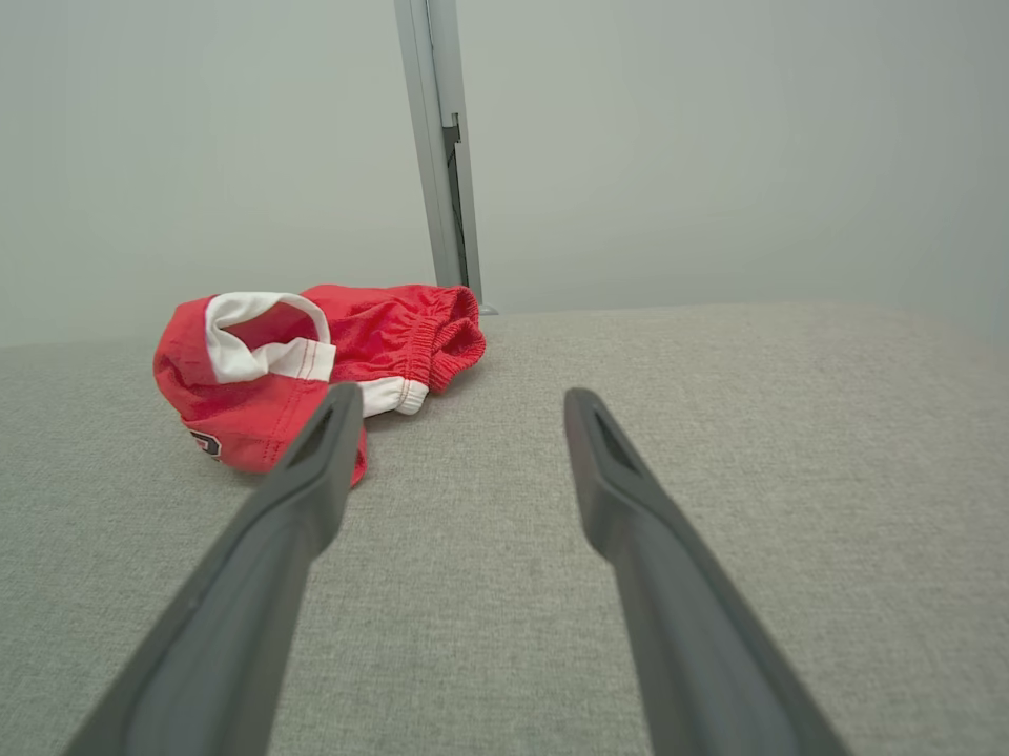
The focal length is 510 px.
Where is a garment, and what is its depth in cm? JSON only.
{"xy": [254, 353], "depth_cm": 25.6}
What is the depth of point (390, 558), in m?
0.220
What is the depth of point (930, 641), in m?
0.169
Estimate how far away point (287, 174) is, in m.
0.665
